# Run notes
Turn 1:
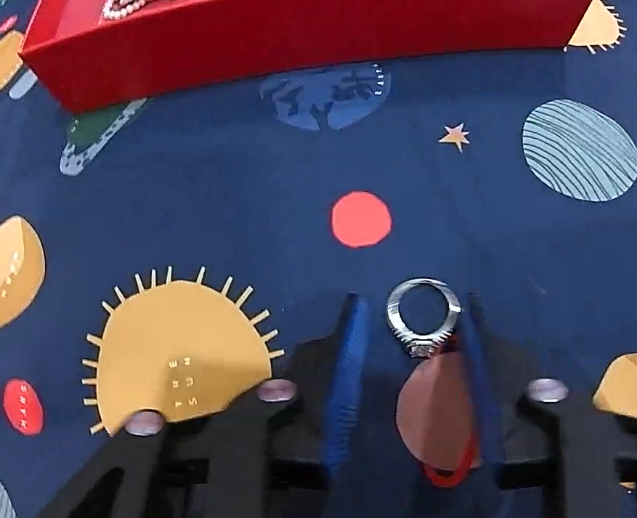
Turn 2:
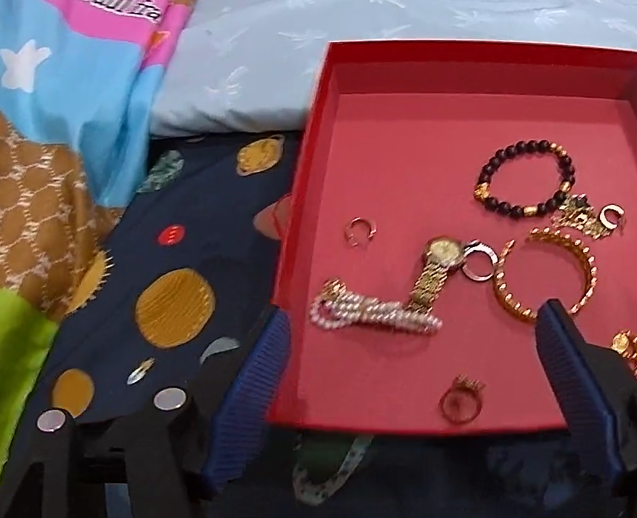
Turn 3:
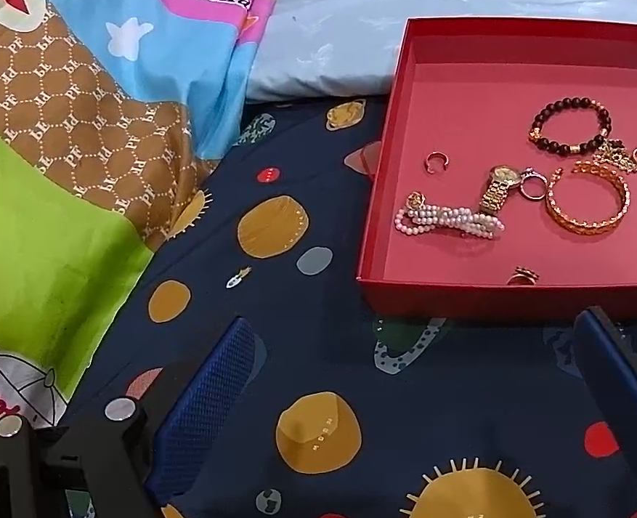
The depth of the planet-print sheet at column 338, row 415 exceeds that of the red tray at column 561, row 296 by 34 millimeters.
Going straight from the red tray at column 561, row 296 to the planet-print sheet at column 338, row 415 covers 131 millimeters.
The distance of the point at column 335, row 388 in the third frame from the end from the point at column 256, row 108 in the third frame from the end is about 115 millimeters.
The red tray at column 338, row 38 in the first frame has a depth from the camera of 153 millimeters.
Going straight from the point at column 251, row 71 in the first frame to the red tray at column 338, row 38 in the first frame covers 38 millimeters.
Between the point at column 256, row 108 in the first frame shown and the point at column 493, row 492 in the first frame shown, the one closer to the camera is the point at column 493, row 492 in the first frame shown.
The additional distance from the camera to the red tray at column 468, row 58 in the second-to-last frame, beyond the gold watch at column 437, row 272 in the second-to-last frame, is 38 millimeters.
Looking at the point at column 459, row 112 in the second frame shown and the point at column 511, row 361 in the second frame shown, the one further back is the point at column 459, row 112 in the second frame shown.
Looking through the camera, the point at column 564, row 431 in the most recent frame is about 189 millimeters away.
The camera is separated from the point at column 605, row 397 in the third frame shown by 83 millimeters.
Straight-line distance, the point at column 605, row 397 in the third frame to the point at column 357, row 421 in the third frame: 158 millimeters.
